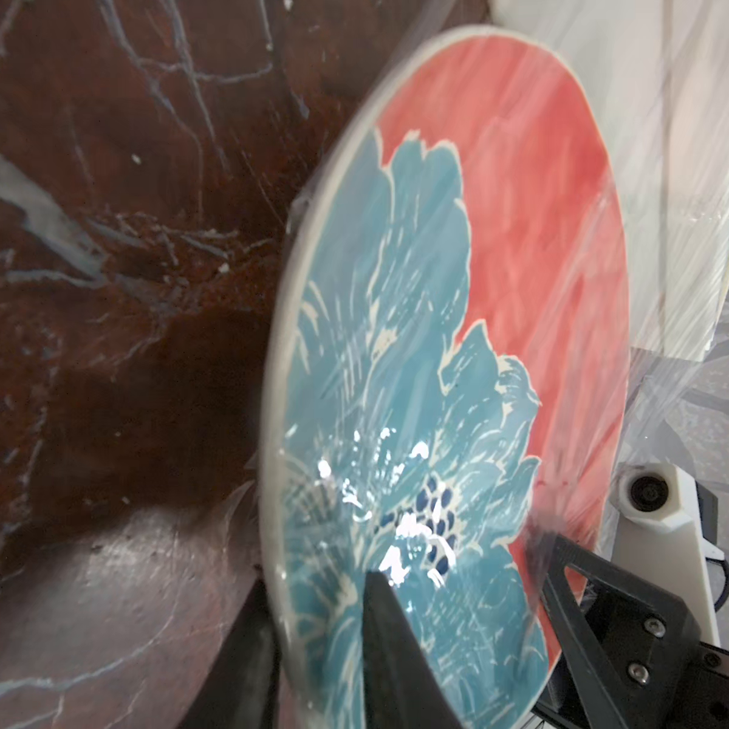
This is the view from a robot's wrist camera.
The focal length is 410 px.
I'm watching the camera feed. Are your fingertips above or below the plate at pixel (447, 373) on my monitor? below
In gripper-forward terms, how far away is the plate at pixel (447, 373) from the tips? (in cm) 5.8 cm
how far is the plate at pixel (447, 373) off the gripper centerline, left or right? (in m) right 0.042 m
